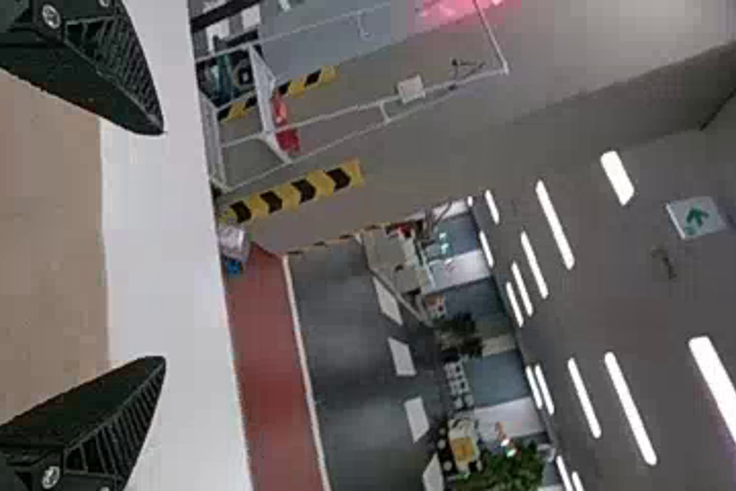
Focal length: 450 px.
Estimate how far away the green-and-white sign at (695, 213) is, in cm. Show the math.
Physical size ≈ 21.5 cm
Endpoints: (692, 199), (701, 234)
Apparent size = √((701 - 692)² + (234 - 199)²) = 36 px
Distance from the camera = focal length · physical size / apparent size = 450 · 21.5 / 36 = 268.8 cm
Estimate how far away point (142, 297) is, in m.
0.40
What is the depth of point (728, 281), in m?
2.75
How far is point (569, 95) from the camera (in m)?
2.01
